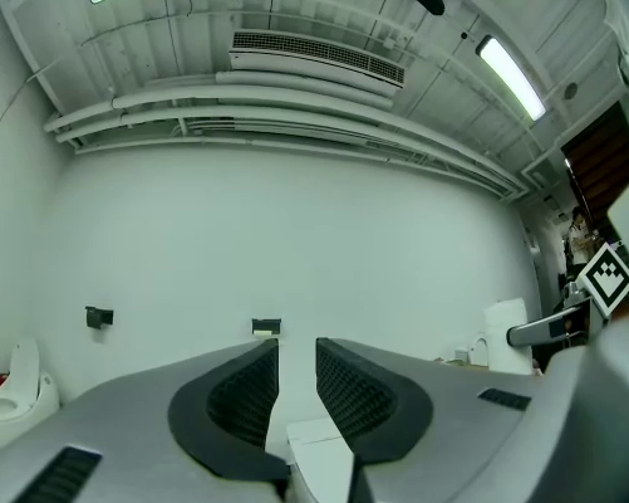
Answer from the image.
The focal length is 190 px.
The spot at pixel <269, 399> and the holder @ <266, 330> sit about 45.2 inches from each other.
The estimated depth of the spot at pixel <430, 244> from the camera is 68.8 inches.
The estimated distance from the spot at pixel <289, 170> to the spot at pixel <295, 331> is 50.3 inches.
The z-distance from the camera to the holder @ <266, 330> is 44.7 inches.
